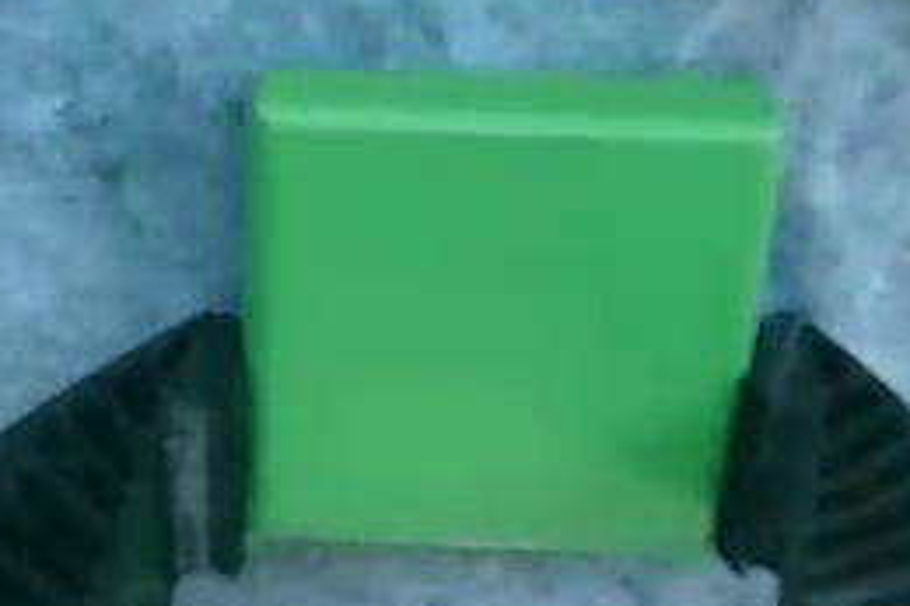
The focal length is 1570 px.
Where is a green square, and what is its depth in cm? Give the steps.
Position in the image: (509, 299)
Edge pixels: (247, 309), (755, 318)
Size in pixels = sqrt((755 - 247)**2 + (318 - 309)**2) = 508 px
Physical size ~ 3.4 cm
Distance = focal length * physical size / size in pixels = 1570 * 3.4 / 508 = 10.5 cm
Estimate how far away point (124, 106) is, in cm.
11.1
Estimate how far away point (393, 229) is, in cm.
10.4
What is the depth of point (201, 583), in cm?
12.8
